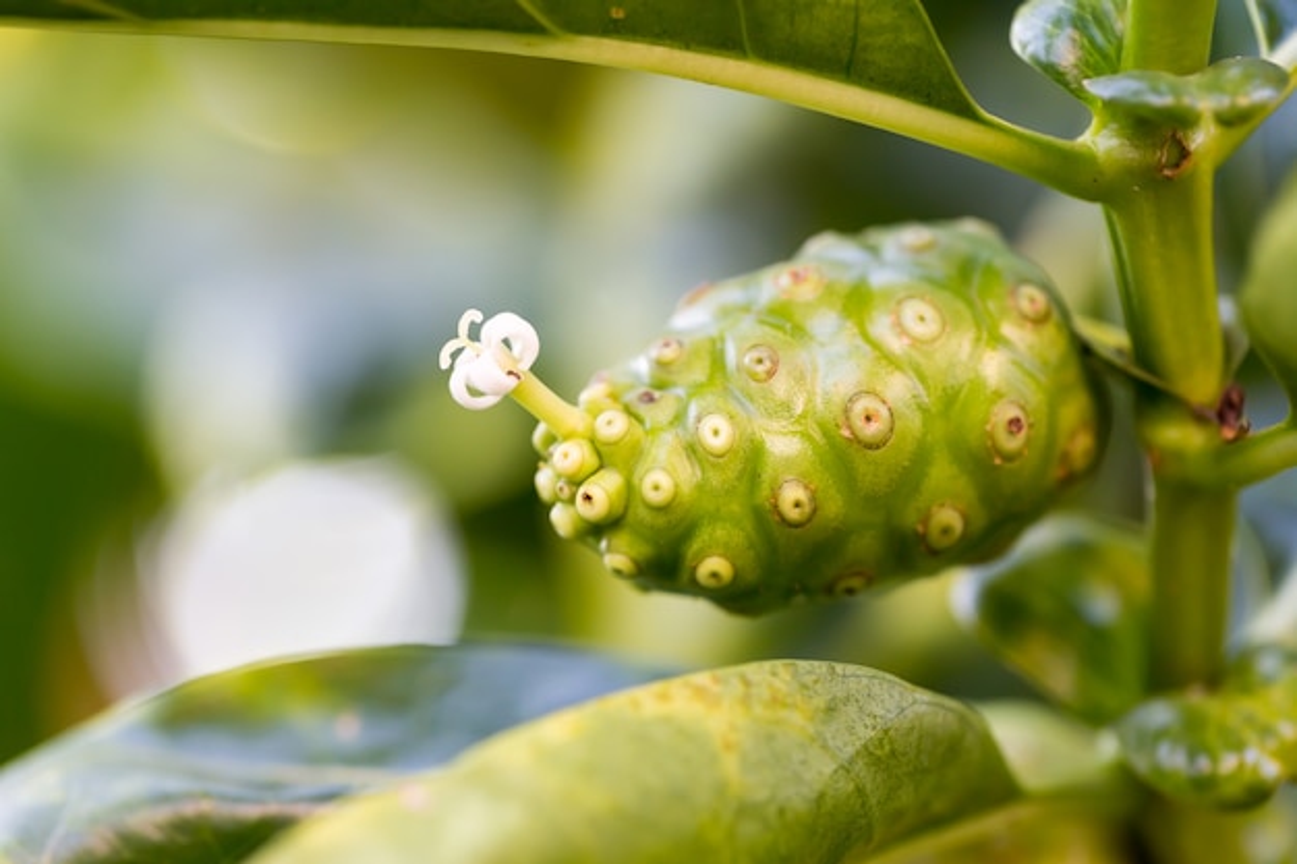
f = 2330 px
I'd like to know the distance between the noni fruit at 829,425 and the flower stalk at 506,371. Use a full sentence.

The estimated distance from the flower stalk at 506,371 to the noni fruit at 829,425 is 1.3in.

Give your best guess for how wide the noni fruit at 829,425 is. Use a full sentence.

The physical width of the noni fruit at 829,425 comes out to 1.3in.

What's the camera depth reading for the flower stalk? Use a full sentence.

From the viewpoint of this photo, the flower stalk is 9.2in away.

For my lab report, what is the width of the flower stalk? Use a full sentence.

The breadth of the flower stalk is about 0.4in.

How far away does the noni fruit at 829,425 sit from the point where this was shot? Use a full sentence.

The noni fruit at 829,425 is at a depth of 9.2in.

